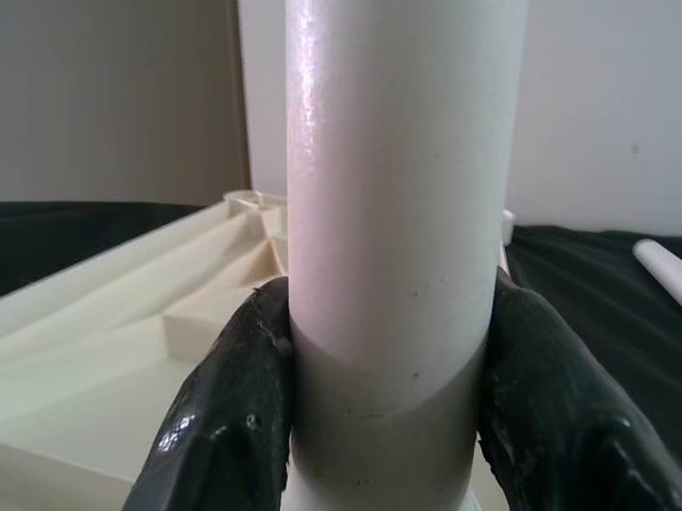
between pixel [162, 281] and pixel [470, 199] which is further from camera pixel [162, 281]
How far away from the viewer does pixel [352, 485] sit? 7.2 centimeters
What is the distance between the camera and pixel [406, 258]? 6.0 centimeters
